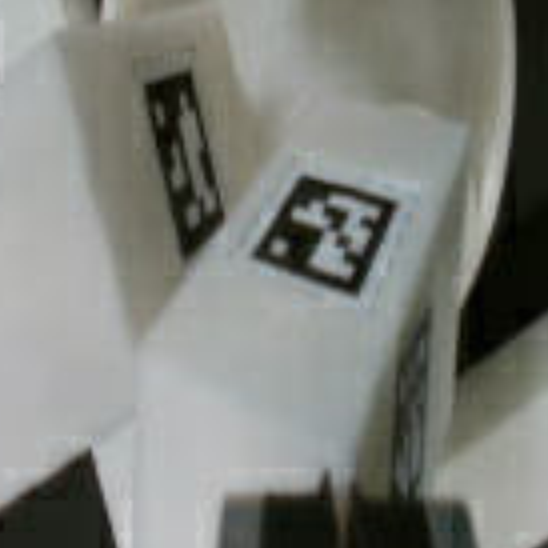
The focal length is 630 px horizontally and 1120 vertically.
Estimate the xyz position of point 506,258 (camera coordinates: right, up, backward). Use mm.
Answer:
(68, 3, -184)

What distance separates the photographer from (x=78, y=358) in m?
0.102

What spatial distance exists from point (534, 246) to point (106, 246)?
5.21 inches

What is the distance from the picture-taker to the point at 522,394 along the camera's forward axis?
0.162 m

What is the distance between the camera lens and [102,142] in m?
0.103

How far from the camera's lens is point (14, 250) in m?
0.101

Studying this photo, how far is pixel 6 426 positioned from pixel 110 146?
30mm

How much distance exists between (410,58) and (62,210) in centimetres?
10.7

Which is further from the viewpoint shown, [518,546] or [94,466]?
[94,466]

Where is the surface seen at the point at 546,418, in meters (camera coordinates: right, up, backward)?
(0.068, -0.020, -0.157)

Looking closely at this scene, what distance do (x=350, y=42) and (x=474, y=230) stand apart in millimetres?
45

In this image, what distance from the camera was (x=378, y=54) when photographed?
0.176 meters

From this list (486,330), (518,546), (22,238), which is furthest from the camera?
(486,330)

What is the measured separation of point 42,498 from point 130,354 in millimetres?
113

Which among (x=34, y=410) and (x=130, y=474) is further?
(x=130, y=474)

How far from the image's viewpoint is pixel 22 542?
200mm

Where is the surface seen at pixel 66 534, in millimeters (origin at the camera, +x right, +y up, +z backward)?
(-63, -44, -199)

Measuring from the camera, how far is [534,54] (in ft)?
0.584

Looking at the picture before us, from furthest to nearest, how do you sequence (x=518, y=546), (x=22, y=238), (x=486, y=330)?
(x=486, y=330) → (x=518, y=546) → (x=22, y=238)

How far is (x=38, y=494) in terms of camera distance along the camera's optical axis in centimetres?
19.8

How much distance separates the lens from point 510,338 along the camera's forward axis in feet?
0.609

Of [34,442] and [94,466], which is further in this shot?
[94,466]

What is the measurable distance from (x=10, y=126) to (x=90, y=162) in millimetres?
12
